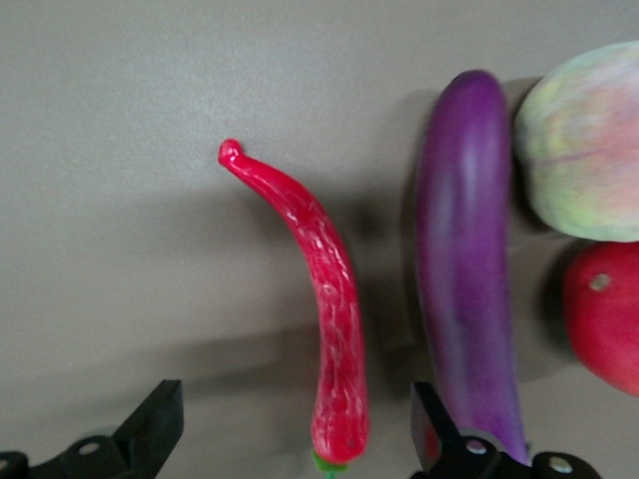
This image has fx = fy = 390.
<question>If the arm carries something sideways from the purple eggplant to the red fruit @ (602, 278), which direction does it move across the picture, right or left?</question>
<answer>Right.</answer>
<question>For a loop over y counting up from 0 in top-left-origin pixel coordinates, which is reached first, the red fruit @ (602, 278) or the purple eggplant?</question>
<answer>The purple eggplant.</answer>
<question>If the purple eggplant were pushed directly away from the centre of the photo, which way would it move in the image, right or left?</question>
<answer>Right.</answer>
